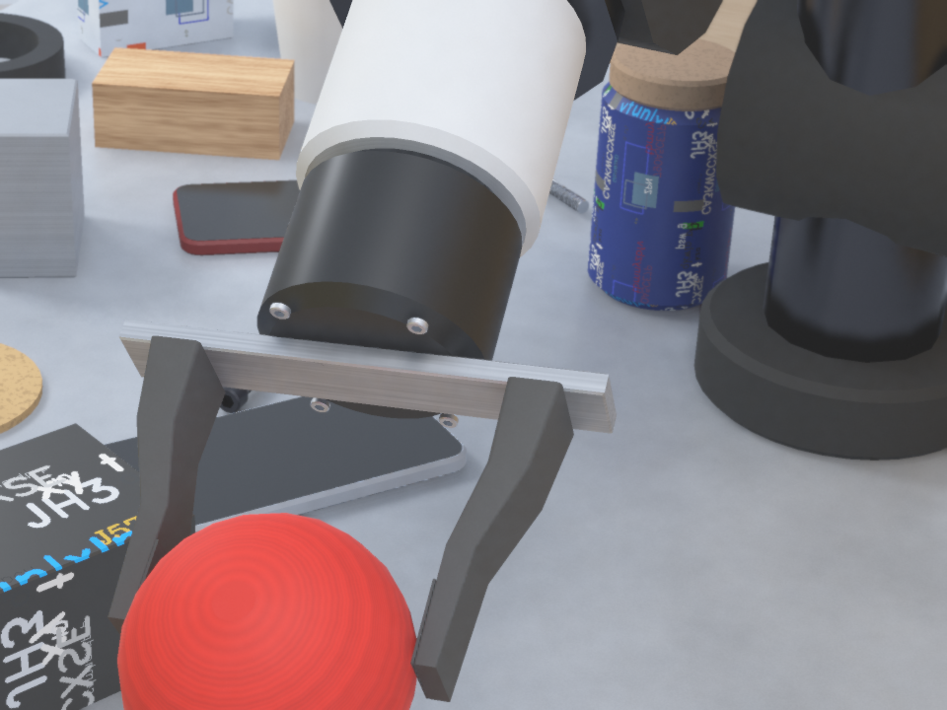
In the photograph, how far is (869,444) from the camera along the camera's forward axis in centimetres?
87.3

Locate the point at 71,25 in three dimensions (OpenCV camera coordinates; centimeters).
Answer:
(-25.9, -21.2, 130.8)

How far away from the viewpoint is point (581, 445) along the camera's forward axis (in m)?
0.882

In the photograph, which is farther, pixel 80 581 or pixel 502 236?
pixel 80 581

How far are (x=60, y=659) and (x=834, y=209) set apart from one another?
0.372m

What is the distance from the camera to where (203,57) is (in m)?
1.162

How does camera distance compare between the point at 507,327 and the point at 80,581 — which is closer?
the point at 80,581

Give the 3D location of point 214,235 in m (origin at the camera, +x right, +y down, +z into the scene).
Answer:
(-0.131, -0.061, 1.028)

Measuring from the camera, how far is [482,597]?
0.463 metres

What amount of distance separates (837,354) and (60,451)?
344 millimetres

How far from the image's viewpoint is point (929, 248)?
33.52 inches

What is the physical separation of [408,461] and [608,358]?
0.144 metres

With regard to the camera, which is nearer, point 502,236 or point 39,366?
point 502,236

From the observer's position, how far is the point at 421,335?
47.6cm

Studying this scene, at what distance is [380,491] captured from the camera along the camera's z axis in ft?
2.752

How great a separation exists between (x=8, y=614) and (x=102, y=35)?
0.652 m

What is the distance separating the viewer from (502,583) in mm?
789
